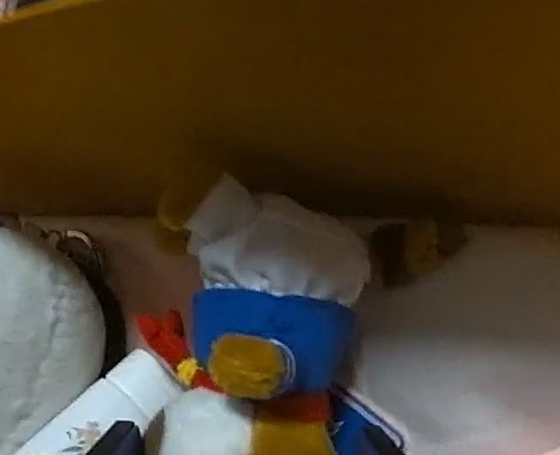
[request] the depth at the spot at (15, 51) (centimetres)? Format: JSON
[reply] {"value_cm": 13.1}
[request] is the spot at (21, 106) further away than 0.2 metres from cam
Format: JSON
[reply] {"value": false}
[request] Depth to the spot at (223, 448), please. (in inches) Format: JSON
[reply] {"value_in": 5.5}
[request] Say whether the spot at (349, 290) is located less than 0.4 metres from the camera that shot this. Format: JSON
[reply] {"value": true}
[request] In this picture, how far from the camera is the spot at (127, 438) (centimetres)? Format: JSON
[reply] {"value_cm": 12.5}
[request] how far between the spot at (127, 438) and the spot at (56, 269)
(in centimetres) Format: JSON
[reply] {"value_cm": 8.2}
